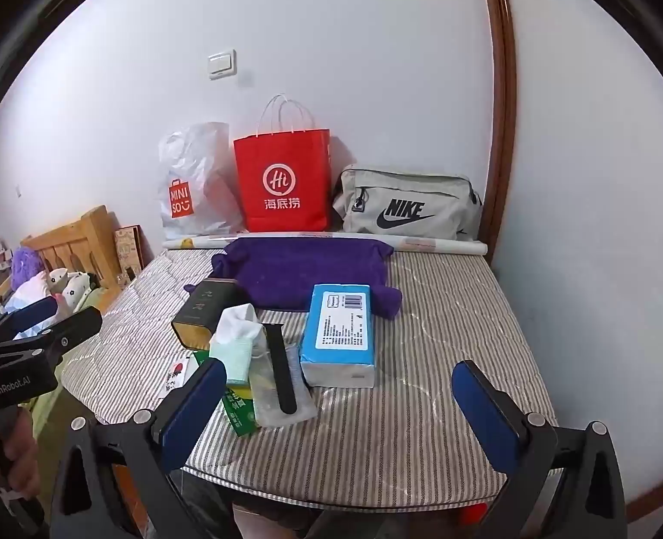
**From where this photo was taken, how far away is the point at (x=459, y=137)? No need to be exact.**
From the viewpoint of this photo, the point at (x=459, y=137) is 642 mm away.

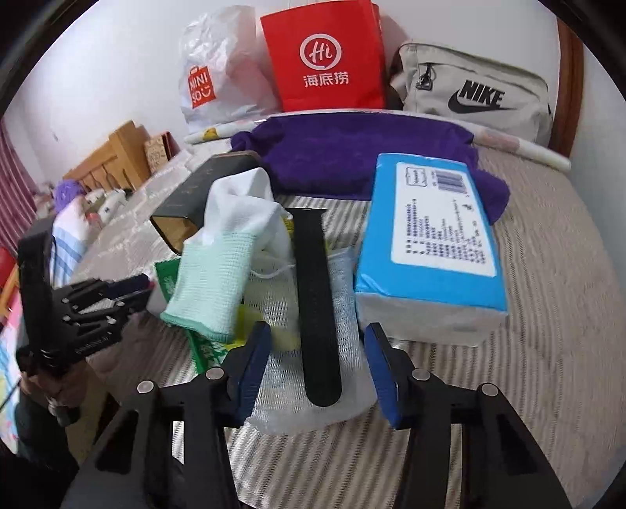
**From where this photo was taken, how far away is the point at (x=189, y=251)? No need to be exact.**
From the viewpoint of this photo, the point at (x=189, y=251) is 153 mm away.

